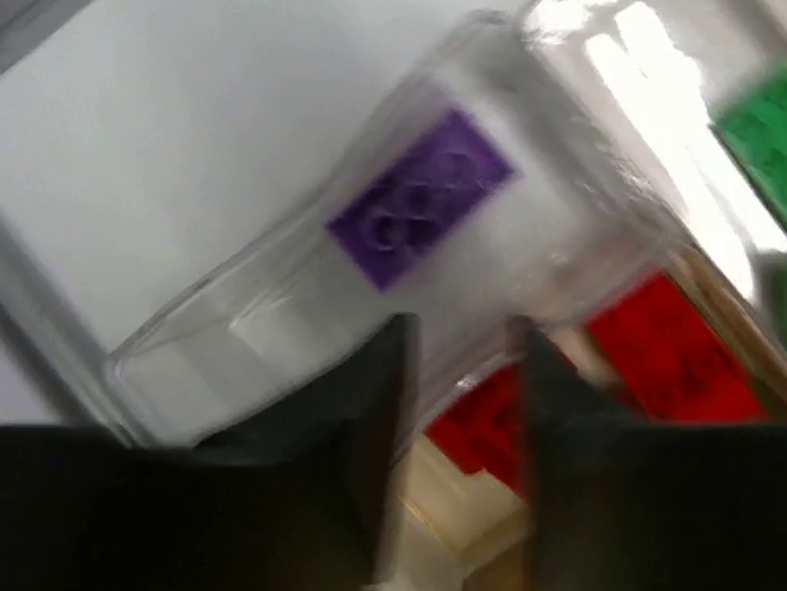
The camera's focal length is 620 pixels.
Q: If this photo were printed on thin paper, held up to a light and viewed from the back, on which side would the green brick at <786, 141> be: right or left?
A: Left
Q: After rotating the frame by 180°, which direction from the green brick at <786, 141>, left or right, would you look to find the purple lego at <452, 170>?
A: Right
